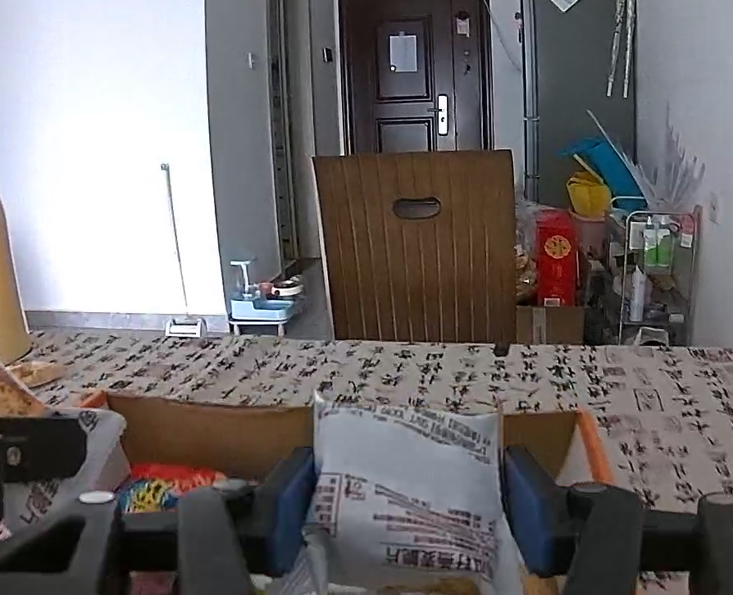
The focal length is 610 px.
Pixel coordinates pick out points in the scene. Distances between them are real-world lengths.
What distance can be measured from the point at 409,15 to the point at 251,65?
181.6 centimetres

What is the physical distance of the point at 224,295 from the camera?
2.96 m

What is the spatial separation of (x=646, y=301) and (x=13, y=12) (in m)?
3.43

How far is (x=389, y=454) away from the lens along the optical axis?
0.13 m

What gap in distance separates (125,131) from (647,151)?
2481 mm

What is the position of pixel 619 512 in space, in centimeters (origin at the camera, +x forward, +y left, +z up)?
(8.1, -3.7, -3.2)

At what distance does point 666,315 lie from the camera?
6.346 feet

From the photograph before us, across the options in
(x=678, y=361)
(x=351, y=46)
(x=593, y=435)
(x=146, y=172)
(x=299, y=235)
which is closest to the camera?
(x=593, y=435)

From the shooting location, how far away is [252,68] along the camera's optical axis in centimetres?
316.0

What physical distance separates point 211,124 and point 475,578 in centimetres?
287.5

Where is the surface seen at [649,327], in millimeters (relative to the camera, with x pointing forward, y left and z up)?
(1937, -968, -99)

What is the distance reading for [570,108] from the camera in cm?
278.0

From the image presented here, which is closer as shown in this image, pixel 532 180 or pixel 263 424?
pixel 263 424

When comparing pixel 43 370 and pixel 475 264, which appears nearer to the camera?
pixel 43 370

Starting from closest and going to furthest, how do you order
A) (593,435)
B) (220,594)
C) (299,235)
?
(220,594)
(593,435)
(299,235)

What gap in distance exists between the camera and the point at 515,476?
0.11m

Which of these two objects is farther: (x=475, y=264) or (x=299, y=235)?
(x=299, y=235)

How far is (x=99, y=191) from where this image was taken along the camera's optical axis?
2902 mm

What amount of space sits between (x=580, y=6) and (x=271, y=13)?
1.86 m

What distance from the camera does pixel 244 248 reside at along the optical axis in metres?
3.19

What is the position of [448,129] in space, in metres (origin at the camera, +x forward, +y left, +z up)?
(4.596, -0.620, 1.311)

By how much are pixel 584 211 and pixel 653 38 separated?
2.803ft

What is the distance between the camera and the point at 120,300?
121.06 inches
